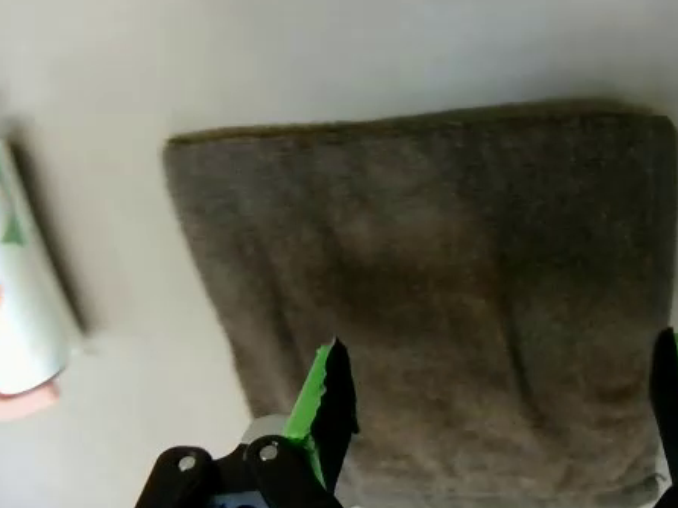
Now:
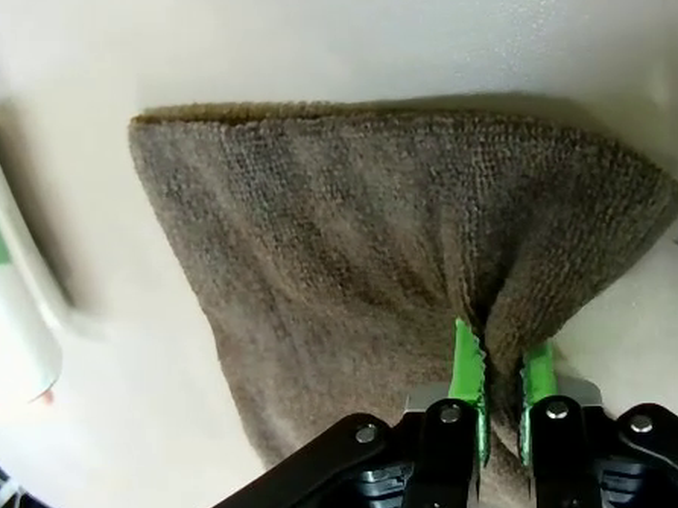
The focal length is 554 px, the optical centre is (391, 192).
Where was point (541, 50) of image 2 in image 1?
[547, 70]
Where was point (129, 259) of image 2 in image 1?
[148, 276]
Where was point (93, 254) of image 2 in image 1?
[108, 273]
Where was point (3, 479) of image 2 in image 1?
out of view
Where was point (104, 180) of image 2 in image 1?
[128, 197]
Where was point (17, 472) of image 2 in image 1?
out of view
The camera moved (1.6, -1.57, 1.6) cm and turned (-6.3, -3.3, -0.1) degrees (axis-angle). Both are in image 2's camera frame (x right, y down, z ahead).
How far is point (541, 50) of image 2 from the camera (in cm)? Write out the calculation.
In image 1: (547, 70)
Lens distortion: too large to triangulate
Estimated depth: about 11.7 cm
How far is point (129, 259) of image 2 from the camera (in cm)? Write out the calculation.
In image 1: (148, 276)
Lens distortion: too large to triangulate
Estimated depth: about 19.8 cm
